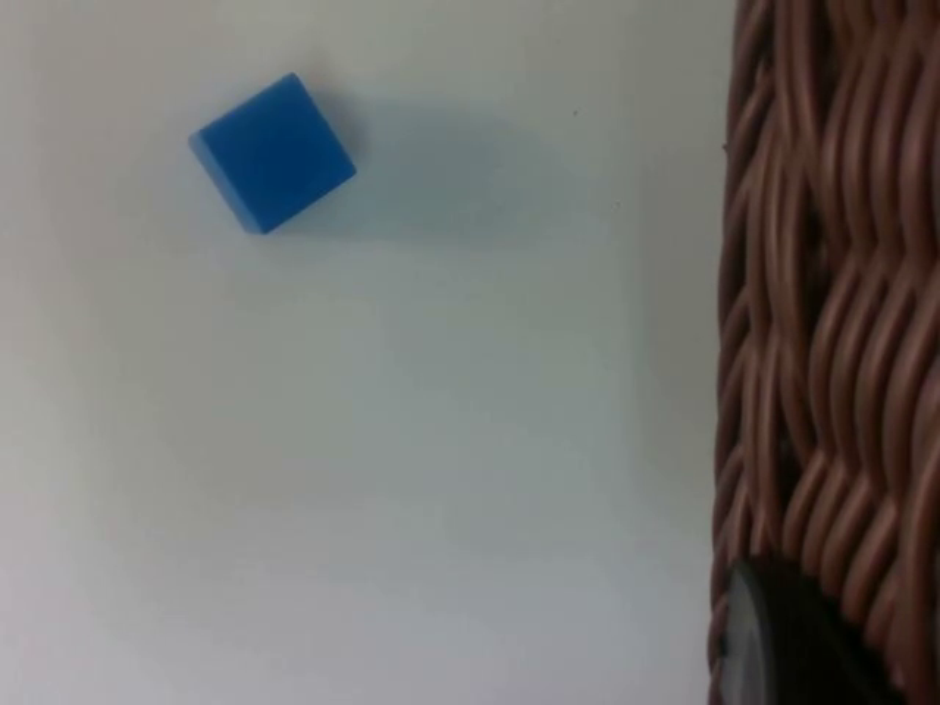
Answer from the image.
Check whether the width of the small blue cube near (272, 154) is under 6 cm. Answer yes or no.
Yes.

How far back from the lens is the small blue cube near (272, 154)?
23.7 cm.

